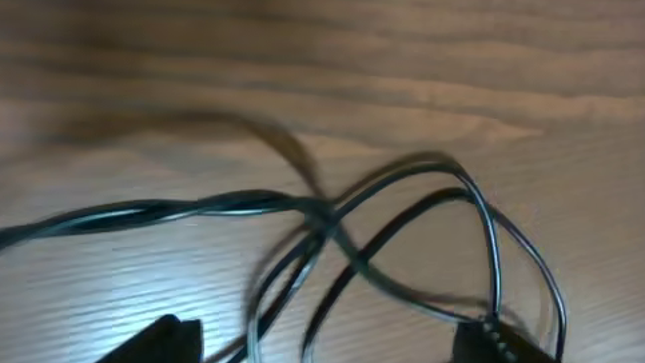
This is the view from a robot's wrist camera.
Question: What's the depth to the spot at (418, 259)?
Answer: 22.7 cm

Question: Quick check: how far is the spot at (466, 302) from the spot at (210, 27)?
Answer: 19.4 cm

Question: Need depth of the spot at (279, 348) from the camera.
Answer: 20.5 cm

